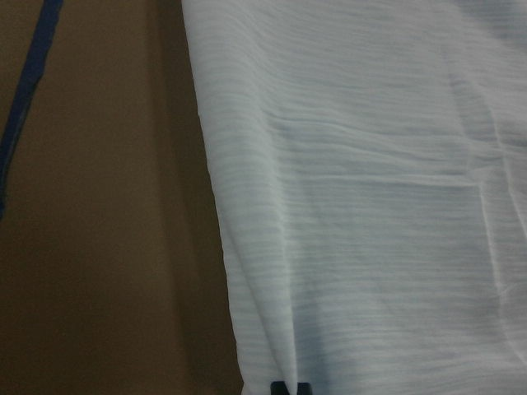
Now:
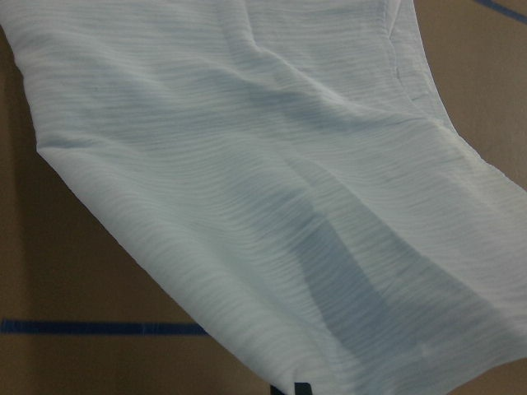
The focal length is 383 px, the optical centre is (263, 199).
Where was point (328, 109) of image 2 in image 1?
out of view
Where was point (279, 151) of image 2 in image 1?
out of view
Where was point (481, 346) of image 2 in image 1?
out of view
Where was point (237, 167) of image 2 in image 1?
out of view
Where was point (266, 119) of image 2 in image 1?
out of view
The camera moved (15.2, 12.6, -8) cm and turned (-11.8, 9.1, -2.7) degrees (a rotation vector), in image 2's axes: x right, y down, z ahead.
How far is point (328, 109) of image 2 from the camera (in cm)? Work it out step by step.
Same point in image 1: out of view, so can't triangulate
Depth by eye ~ 29.8 cm
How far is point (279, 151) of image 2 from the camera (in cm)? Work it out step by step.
Same point in image 1: out of view, so can't triangulate
Depth by eye ~ 27.9 cm
